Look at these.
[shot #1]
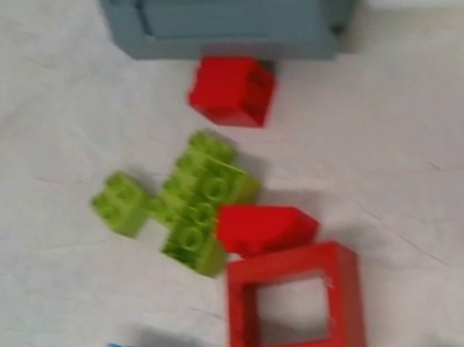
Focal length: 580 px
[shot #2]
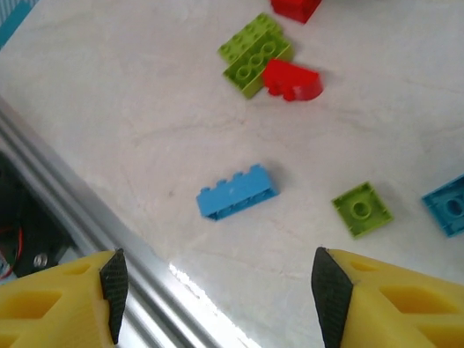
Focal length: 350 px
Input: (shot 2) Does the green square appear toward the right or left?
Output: Right
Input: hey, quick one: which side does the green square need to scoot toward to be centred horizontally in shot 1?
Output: Right
